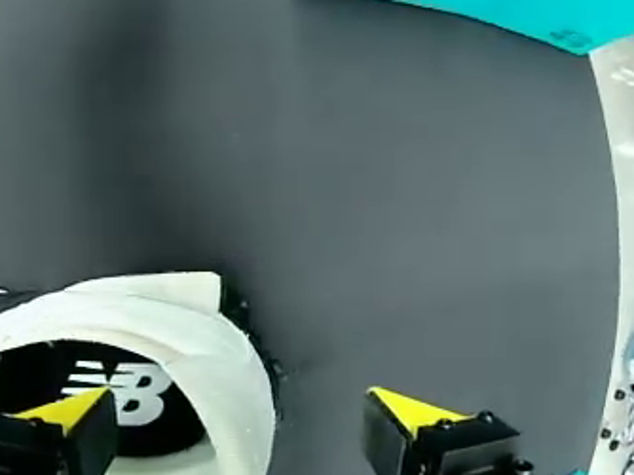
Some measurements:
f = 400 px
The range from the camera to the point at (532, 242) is 27.4 cm.
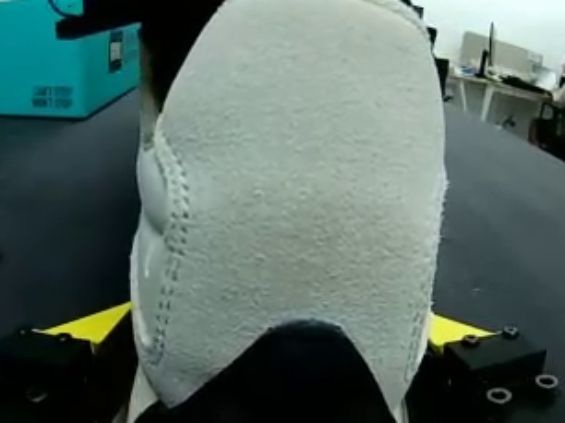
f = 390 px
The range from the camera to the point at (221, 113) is 6.2 cm.
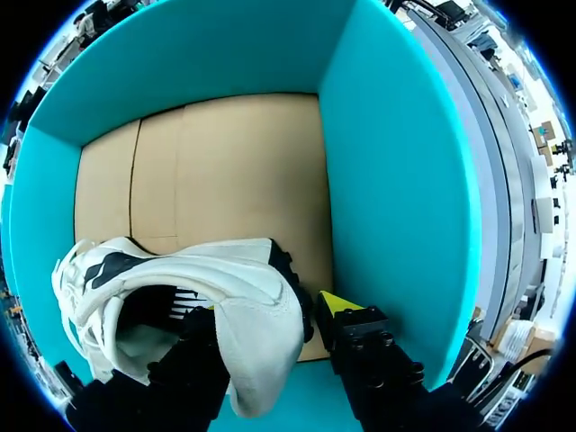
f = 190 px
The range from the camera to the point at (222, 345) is 5.4 cm.
